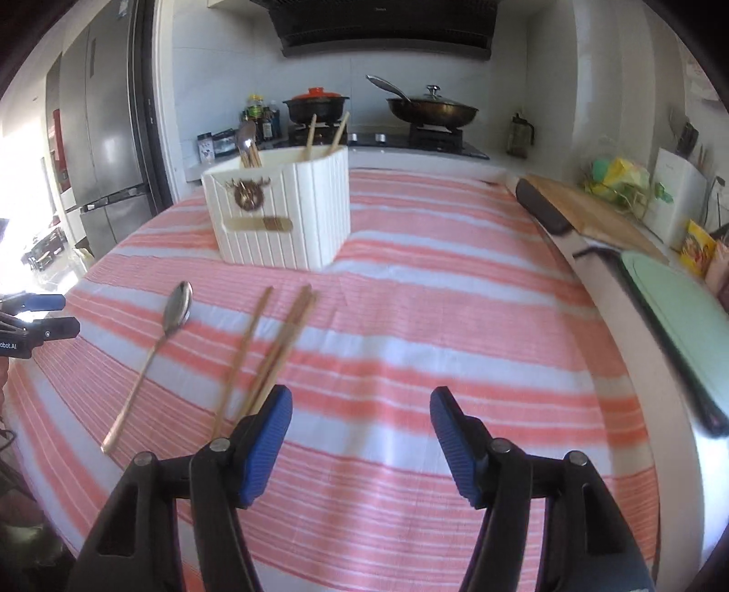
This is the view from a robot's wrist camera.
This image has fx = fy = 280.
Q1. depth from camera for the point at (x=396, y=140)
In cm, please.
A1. 81.0 centimetres.

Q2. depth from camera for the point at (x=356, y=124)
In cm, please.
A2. 106.1 centimetres.

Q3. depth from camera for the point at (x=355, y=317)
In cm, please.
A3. 25.5 centimetres.

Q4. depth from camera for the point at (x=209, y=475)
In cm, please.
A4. 5.7 centimetres.

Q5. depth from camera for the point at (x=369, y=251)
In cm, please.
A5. 34.1 centimetres.

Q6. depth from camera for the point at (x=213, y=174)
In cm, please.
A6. 25.1 centimetres.

